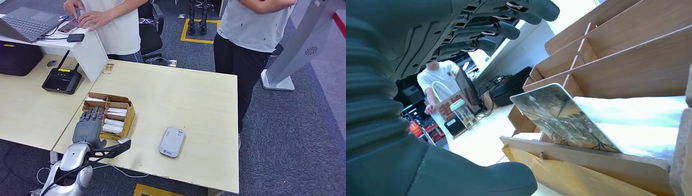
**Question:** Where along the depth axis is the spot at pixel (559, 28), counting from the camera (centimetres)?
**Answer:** It's 47.3 centimeters away.

